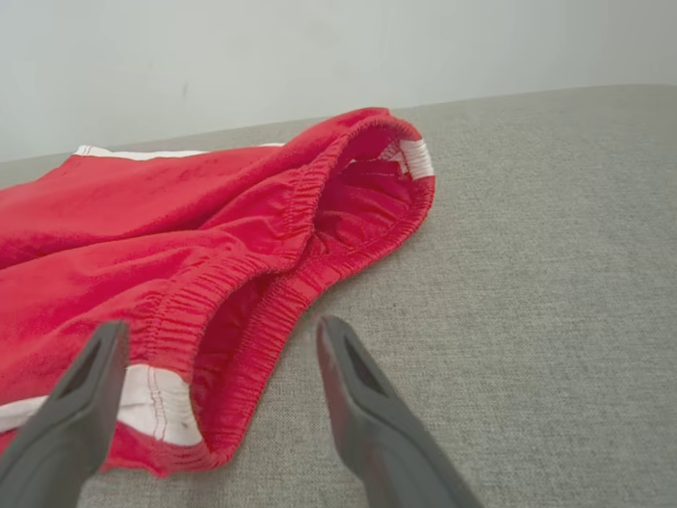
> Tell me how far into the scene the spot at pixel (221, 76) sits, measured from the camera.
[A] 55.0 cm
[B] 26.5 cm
[A] 55.0 cm
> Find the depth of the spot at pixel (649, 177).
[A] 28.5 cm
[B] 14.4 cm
[A] 28.5 cm
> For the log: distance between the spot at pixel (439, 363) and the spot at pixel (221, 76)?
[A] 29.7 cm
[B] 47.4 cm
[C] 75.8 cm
[B] 47.4 cm
